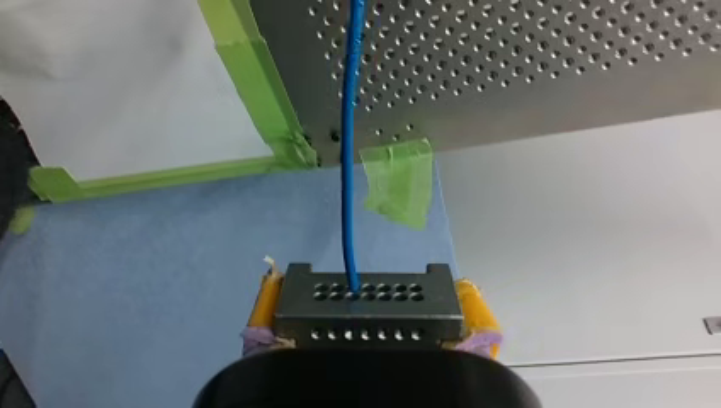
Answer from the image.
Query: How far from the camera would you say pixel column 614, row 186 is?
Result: 84.6 centimeters.
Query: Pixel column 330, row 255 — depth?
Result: 70.9 centimeters.
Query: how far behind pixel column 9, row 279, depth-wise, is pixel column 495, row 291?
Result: 17.7 centimeters.
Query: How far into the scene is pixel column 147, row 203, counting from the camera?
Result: 65.0 centimeters.
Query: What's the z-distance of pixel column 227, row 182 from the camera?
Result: 63.3 centimeters.
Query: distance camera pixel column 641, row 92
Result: 43.8 centimeters.
